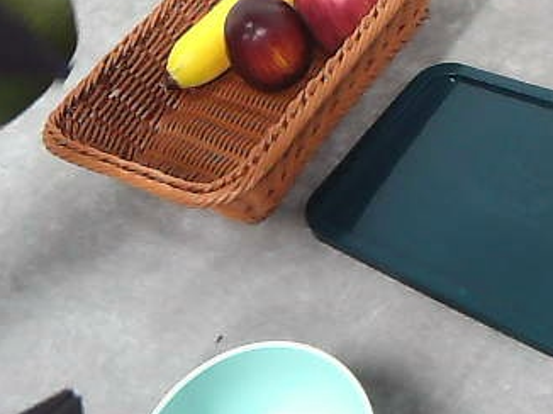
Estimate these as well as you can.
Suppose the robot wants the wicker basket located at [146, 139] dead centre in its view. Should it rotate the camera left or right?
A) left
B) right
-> A
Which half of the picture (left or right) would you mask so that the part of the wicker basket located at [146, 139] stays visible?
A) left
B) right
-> B
